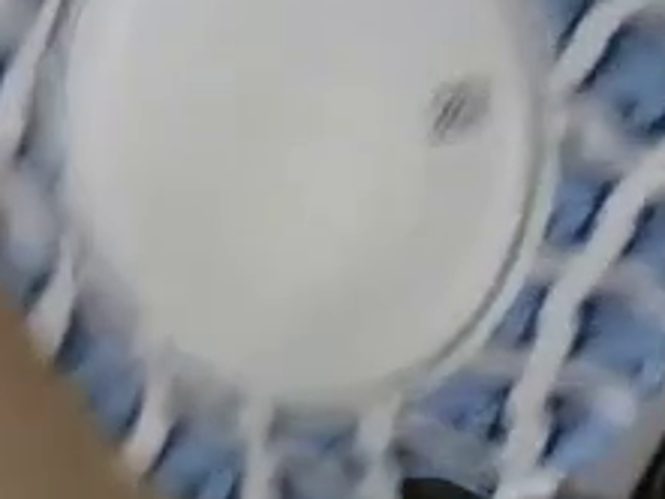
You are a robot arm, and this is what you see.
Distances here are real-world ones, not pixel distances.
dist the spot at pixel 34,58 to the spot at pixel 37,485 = 0.097 m
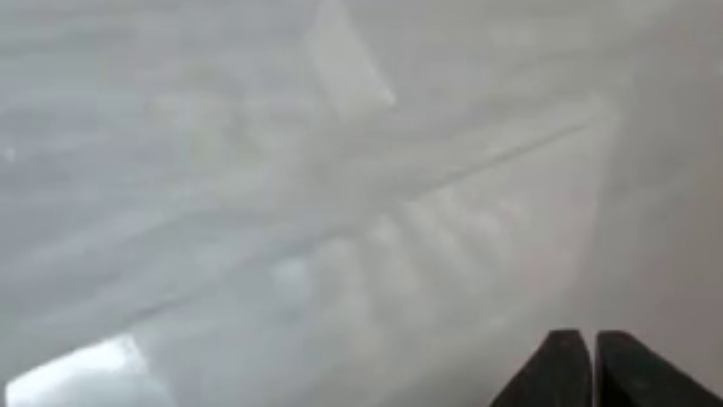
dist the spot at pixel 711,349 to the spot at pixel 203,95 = 0.097 m
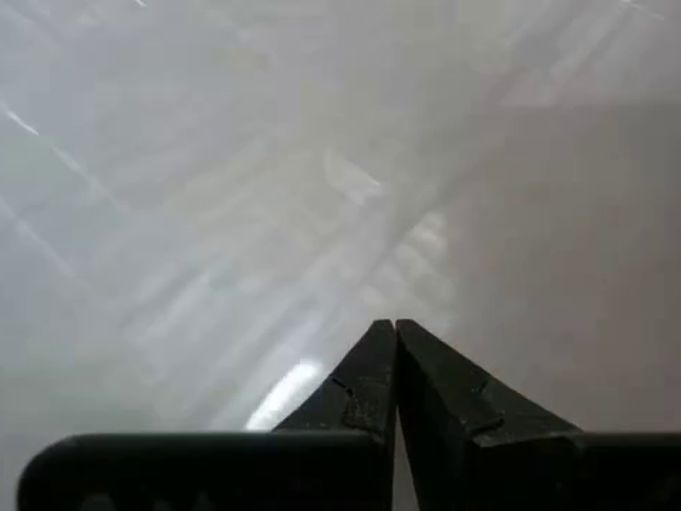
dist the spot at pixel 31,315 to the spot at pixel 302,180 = 0.082 m
